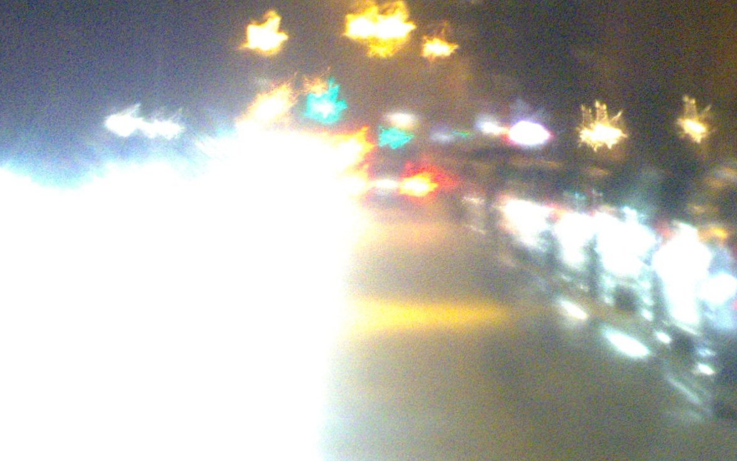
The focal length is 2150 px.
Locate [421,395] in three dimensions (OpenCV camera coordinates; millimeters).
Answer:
(338, 1056, 13855)

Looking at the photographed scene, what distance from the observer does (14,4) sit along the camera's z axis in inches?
2046

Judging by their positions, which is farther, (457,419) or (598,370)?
(598,370)

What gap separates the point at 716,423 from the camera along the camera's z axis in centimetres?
1308

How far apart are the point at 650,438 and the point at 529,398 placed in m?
2.24

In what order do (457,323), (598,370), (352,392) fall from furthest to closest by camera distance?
(457,323), (598,370), (352,392)

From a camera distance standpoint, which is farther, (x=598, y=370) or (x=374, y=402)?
(x=598, y=370)

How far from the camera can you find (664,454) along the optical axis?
436 inches

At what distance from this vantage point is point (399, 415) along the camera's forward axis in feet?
42.4

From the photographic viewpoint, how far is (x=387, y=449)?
11359 mm

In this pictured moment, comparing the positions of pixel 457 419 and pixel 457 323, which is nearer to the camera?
pixel 457 419

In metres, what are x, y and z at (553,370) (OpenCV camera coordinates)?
(1.35, 1.01, 15.64)

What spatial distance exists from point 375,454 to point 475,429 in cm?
135

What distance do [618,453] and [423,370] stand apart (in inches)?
168

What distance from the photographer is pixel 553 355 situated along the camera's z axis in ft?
53.7

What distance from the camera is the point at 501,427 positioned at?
40.4 ft

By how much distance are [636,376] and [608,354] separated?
1.58 m

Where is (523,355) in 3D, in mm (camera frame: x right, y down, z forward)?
(1192, 947, 16509)

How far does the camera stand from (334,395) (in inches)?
562

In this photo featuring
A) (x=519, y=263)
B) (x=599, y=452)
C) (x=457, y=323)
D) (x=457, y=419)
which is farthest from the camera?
(x=519, y=263)

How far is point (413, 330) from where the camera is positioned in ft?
63.6

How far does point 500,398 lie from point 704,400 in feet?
4.27

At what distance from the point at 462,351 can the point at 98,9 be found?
61063 mm
